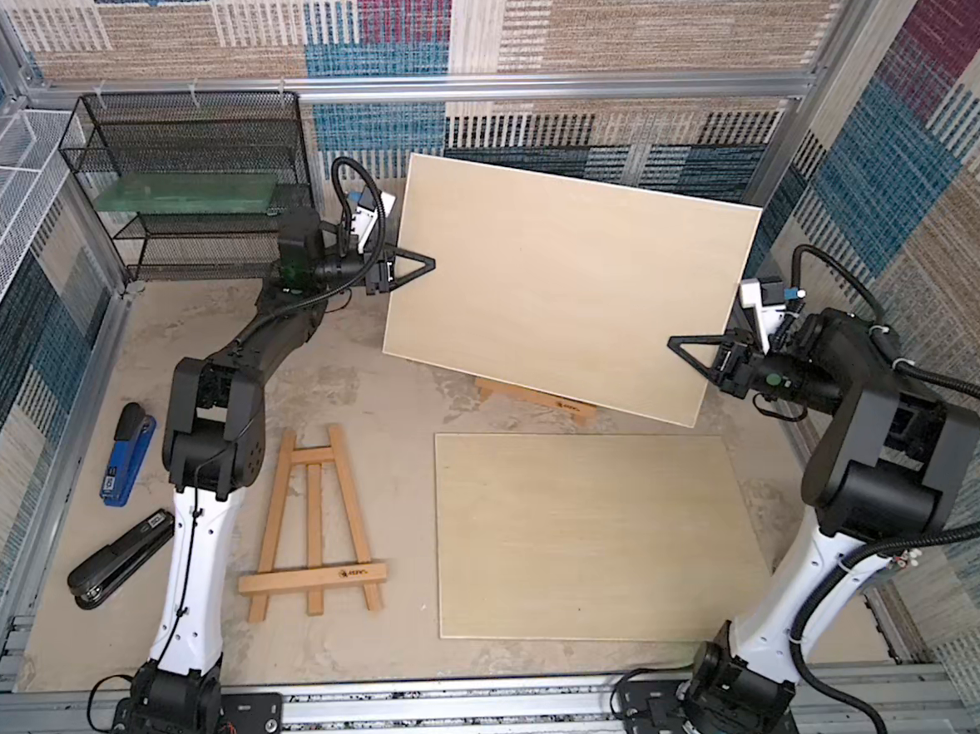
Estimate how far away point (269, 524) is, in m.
0.893
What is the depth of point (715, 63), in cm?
95.8
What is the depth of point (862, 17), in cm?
87.1
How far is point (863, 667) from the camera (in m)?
0.819
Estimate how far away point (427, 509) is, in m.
0.925
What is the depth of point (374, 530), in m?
0.908
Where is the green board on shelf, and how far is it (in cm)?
(132, 191), 100.3 cm
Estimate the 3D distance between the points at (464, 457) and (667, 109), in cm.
65.1
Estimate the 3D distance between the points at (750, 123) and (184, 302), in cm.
104.1
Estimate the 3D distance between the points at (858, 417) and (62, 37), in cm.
106.8
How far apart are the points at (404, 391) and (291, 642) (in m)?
0.414
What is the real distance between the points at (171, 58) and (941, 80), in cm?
100.4
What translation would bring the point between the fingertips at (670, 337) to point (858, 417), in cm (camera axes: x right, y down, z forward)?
3.7, 6.6, -29.1
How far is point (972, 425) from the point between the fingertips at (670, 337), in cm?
34.1
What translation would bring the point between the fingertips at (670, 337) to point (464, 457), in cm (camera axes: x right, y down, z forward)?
-25.8, 18.8, 14.0
